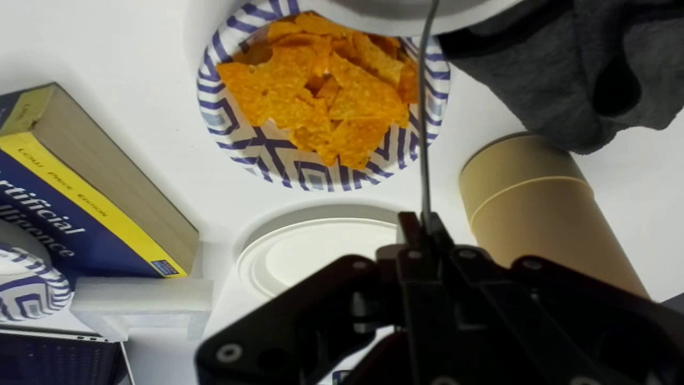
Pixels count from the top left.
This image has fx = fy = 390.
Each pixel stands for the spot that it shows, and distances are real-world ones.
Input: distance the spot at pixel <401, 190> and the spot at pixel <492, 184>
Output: 3.3 inches
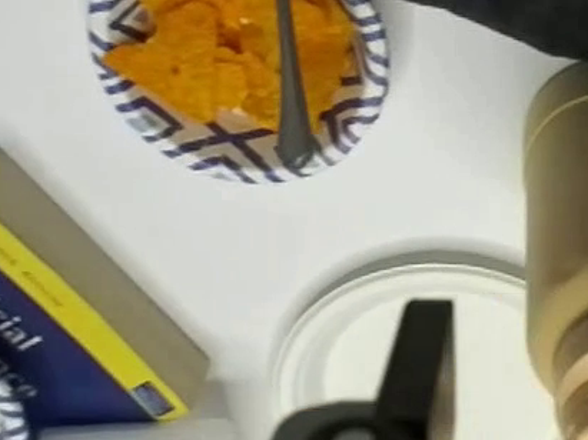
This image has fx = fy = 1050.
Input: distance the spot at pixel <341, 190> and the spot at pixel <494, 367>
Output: 6.3 inches
